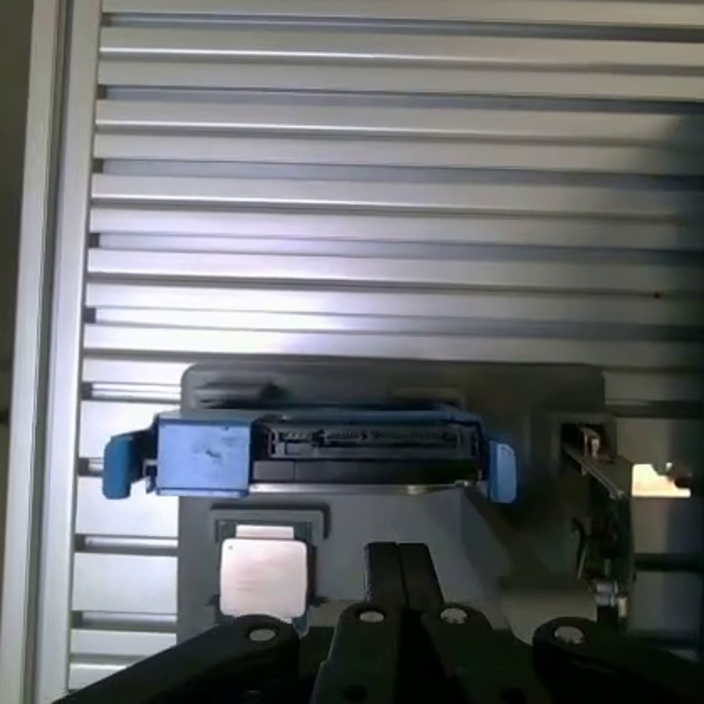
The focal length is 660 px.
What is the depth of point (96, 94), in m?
0.35
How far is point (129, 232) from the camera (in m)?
0.34
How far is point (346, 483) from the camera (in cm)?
18.6
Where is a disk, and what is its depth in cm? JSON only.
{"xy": [314, 455], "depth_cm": 18.7}
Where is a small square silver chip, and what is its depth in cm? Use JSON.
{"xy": [265, 579], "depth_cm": 31.7}
